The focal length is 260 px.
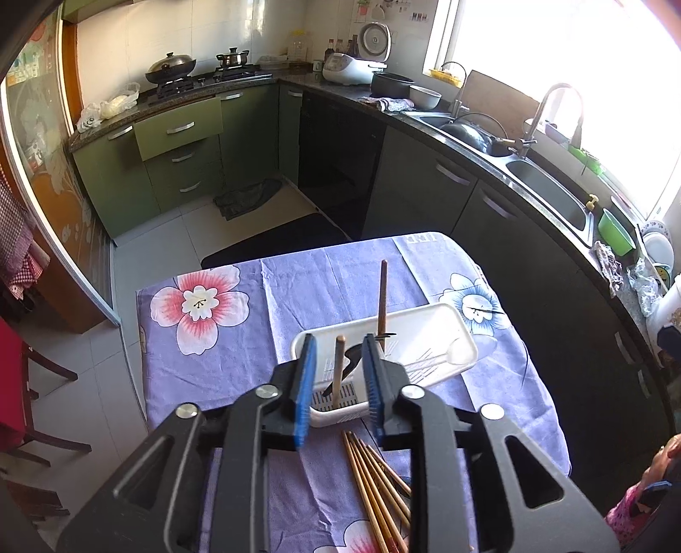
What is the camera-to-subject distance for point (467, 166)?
66.4 cm

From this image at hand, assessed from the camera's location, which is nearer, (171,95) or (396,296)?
(396,296)

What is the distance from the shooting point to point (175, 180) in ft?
4.182

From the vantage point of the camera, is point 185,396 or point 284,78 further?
point 284,78

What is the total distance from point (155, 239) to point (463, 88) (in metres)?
1.932

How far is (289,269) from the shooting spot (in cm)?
41.8

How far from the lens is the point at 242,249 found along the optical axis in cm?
136.3

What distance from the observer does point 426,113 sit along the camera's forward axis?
0.901m

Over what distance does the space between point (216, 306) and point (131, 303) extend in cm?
116.9

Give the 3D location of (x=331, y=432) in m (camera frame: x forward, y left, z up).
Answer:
(0.275, 0.009, -0.185)

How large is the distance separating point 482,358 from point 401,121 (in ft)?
2.579

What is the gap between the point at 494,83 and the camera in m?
0.809

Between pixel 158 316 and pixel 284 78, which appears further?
pixel 284 78

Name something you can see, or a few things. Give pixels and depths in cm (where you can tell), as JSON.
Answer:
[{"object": "brown wooden chopstick", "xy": [339, 366]}, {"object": "white plastic utensil caddy", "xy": [430, 328], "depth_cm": 20.8}]

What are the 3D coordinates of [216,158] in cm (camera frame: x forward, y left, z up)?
(136.0, 74.7, 73.4)

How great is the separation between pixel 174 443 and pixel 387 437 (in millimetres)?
61

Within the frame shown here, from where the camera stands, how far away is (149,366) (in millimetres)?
285

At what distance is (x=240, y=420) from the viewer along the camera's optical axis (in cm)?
6.3
